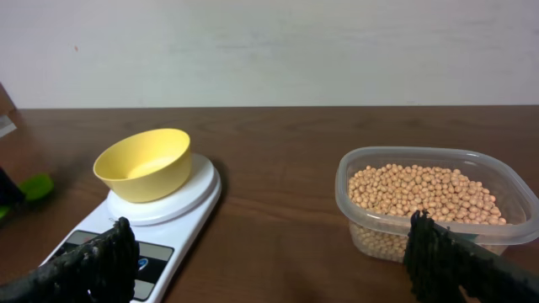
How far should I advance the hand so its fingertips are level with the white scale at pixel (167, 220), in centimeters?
approximately 17.5 centimeters
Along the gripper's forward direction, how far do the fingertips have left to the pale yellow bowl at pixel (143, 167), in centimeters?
approximately 26.5 centimeters
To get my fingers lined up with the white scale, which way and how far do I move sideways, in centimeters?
left: 11.4 centimeters
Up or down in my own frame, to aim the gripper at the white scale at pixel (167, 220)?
down
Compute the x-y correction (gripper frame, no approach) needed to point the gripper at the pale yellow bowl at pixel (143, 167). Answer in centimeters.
left: 17.5 centimeters, down: 10.9 centimeters
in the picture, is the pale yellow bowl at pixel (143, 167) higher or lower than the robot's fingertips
higher
